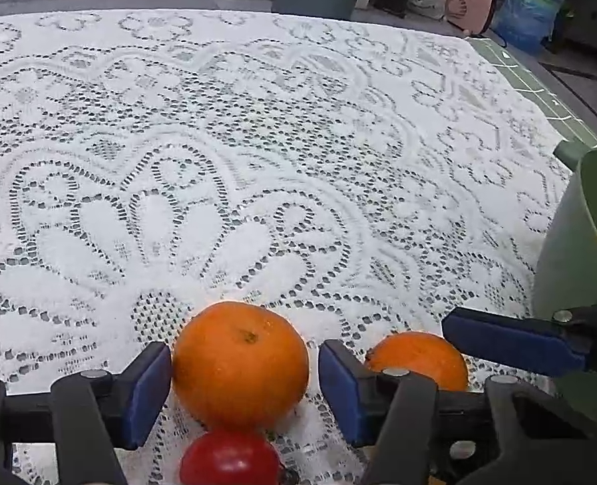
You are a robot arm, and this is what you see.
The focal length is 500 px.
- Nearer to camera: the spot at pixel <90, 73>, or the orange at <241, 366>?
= orange at <241, 366>
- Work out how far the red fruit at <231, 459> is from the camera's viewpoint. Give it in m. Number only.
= 0.142
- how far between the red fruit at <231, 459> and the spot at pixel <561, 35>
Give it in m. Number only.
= 2.815
